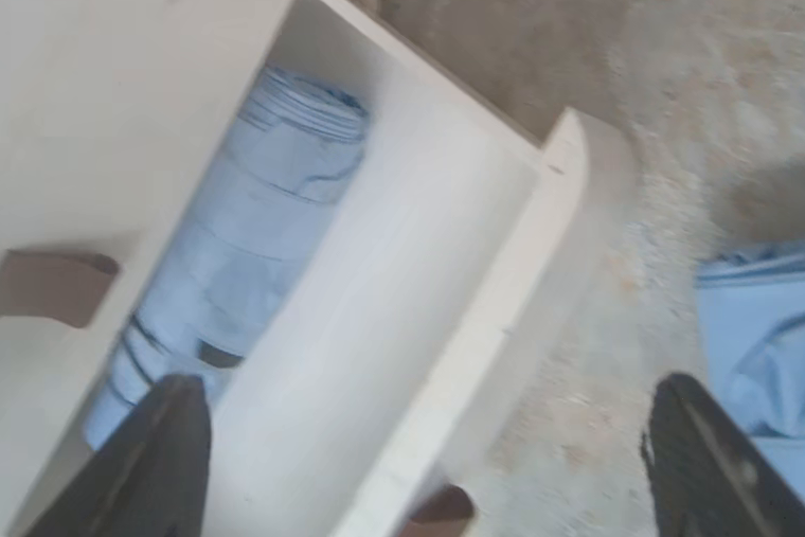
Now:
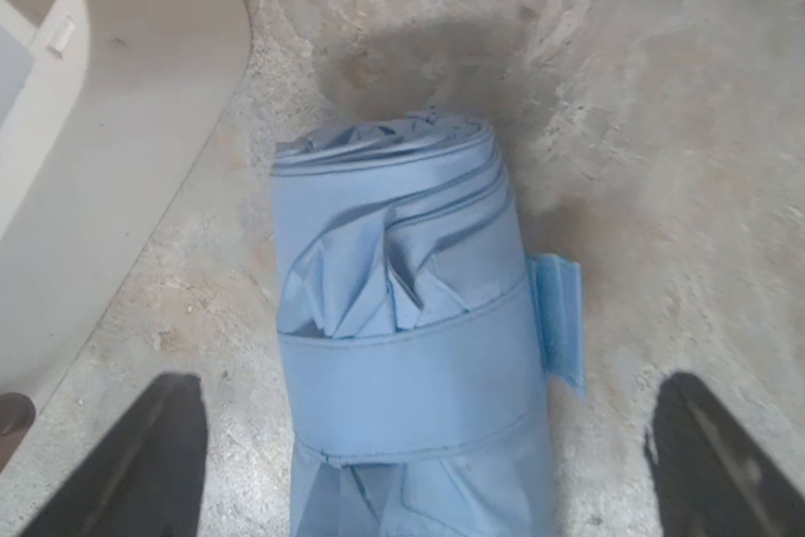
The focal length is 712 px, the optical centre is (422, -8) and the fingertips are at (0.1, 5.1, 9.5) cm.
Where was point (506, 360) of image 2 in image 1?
out of view
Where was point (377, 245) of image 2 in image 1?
out of view
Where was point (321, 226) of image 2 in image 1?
[764, 332]
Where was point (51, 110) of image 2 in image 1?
[554, 215]
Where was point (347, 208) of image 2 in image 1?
[791, 315]
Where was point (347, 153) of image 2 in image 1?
[783, 265]
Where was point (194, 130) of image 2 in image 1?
[602, 252]
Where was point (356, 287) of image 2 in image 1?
out of view
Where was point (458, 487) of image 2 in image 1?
out of view
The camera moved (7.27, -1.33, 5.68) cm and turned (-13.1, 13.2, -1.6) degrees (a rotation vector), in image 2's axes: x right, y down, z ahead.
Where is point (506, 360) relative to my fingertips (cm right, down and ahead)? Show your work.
Match in image 1: out of view, so can't triangulate
Depth by eye ≈ 17.6 cm
Right of the camera ≈ 2.1 cm
Down from the camera ≈ 8.5 cm
Offset = (right, down, depth) - fingertips = (2.1, 8.5, 17.6) - (0.1, 5.1, 9.5) = (2.0, 3.4, 8.1) cm
Would closing now pinch that exact spot? no
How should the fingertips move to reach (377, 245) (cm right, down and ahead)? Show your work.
Match in image 1: out of view, so can't triangulate
Depth by eye ≈ 17.4 cm
Right of the camera ≈ -1.1 cm
Down from the camera ≈ 5.7 cm
Offset = (right, down, depth) - fingertips = (-1.1, 5.7, 17.4) - (0.1, 5.1, 9.5) = (-1.2, 0.6, 7.9) cm
Would closing now pinch that exact spot? no
